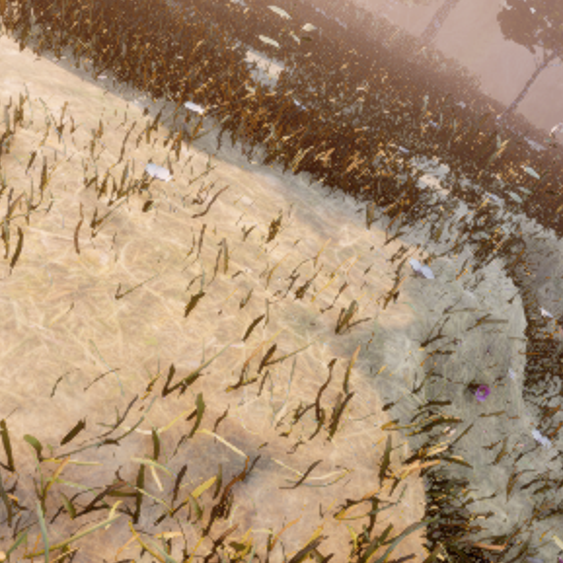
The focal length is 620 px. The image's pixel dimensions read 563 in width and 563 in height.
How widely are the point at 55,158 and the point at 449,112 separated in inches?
651

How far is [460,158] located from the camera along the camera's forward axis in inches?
518

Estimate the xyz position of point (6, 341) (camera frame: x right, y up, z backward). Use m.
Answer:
(-1.39, -0.31, -3.10)

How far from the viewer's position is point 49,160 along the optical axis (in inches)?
188

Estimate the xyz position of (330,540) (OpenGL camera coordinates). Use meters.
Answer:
(0.24, -1.33, -3.15)

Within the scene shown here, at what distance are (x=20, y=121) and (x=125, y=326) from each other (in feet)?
7.52

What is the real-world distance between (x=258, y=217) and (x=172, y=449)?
9.30 feet

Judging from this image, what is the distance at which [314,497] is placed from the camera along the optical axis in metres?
3.12

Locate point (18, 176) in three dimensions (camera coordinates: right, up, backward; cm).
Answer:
(-188, 74, -443)

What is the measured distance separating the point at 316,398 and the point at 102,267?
158 centimetres

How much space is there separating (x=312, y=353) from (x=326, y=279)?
1.10m

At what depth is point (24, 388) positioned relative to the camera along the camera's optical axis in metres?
2.92

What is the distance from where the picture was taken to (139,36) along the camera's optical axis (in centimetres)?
756

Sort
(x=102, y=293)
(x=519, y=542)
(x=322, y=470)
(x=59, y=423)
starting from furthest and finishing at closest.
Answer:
(x=519, y=542)
(x=102, y=293)
(x=322, y=470)
(x=59, y=423)

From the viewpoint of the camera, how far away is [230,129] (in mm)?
7050

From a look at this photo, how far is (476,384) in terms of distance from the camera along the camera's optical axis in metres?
6.03

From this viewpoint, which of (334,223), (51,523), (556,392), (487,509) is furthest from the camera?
(556,392)

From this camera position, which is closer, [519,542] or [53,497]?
[53,497]

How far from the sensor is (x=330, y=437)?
3.31 m

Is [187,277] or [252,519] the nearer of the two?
[252,519]

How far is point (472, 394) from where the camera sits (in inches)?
245

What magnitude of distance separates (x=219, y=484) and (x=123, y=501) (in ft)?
1.44

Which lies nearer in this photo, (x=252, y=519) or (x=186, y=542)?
(x=186, y=542)
